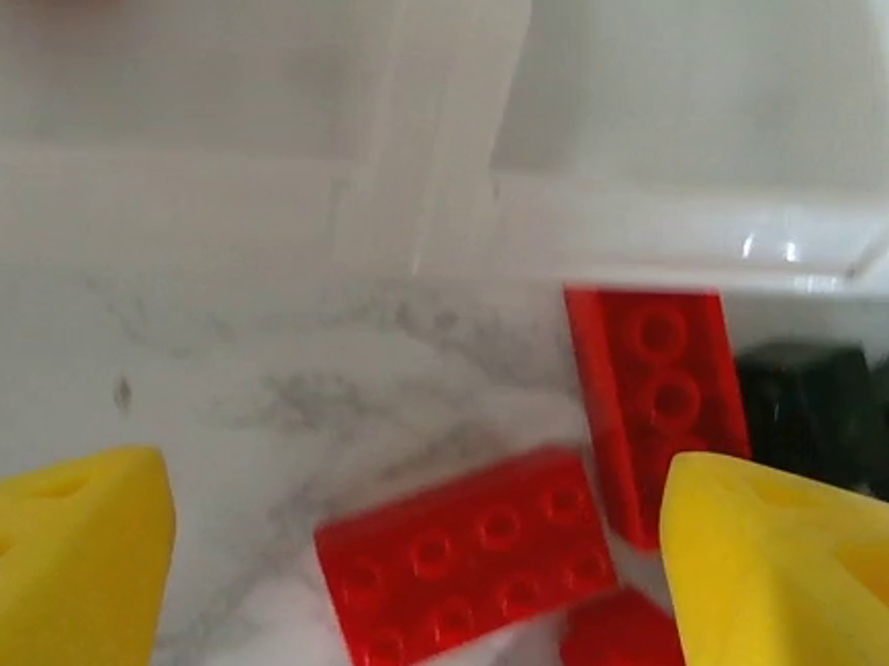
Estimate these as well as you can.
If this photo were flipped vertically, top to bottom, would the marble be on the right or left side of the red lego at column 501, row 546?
left
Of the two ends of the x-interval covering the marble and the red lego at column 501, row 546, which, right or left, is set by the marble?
left
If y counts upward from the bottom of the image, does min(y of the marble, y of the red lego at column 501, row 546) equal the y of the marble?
no
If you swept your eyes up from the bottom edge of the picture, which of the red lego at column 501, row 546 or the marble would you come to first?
the red lego
